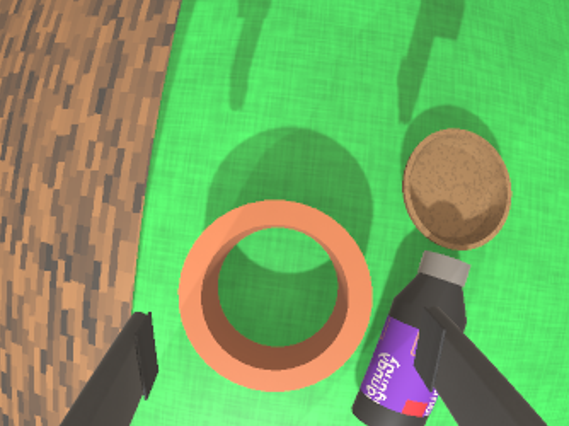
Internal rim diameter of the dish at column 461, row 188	68 millimeters
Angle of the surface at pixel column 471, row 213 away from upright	90 deg
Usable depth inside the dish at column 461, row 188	15 millimeters
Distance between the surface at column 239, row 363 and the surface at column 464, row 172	183 millimeters
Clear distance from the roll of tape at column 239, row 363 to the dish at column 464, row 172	41 millimeters
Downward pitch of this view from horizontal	86 deg
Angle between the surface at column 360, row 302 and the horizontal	0 deg
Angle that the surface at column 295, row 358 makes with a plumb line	1 deg
